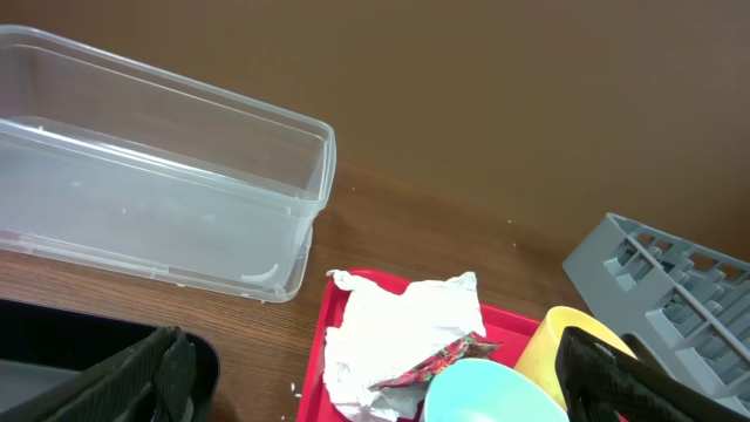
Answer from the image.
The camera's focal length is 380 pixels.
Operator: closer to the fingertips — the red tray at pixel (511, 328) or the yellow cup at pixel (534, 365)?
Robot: The yellow cup
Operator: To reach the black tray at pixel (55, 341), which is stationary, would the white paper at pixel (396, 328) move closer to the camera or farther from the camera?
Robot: Closer
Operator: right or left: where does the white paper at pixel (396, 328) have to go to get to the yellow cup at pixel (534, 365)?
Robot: Right
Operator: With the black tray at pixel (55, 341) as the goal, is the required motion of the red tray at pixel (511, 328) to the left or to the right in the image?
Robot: Left
